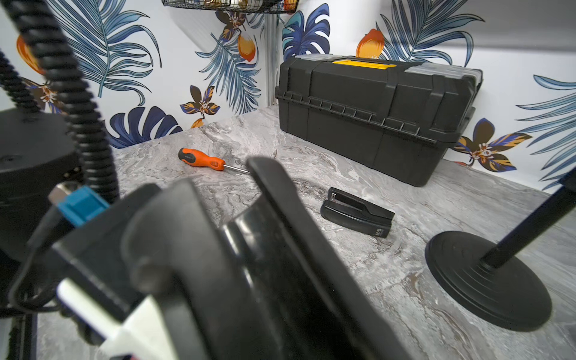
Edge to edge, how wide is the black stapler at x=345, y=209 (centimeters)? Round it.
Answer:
5
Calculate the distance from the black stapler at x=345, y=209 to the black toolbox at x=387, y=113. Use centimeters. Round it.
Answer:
20
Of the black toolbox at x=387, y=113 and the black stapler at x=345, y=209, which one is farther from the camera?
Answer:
black toolbox
